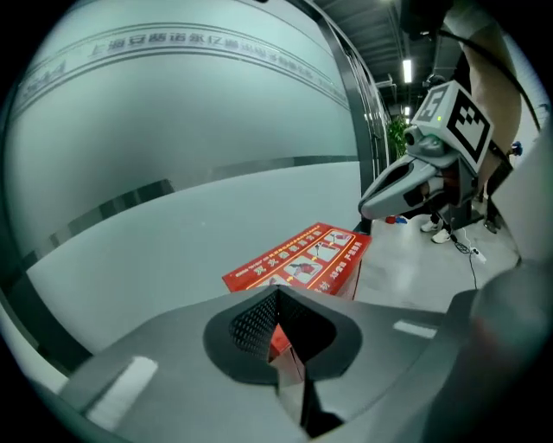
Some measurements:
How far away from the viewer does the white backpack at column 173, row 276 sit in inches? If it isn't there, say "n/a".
n/a
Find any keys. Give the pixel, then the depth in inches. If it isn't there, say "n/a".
n/a
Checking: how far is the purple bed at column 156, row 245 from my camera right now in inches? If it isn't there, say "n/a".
n/a
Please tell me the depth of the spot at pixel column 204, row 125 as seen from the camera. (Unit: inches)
The camera is 10.2 inches from the spot at pixel column 204, row 125.
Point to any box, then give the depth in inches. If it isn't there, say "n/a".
column 302, row 256, 11.6 inches
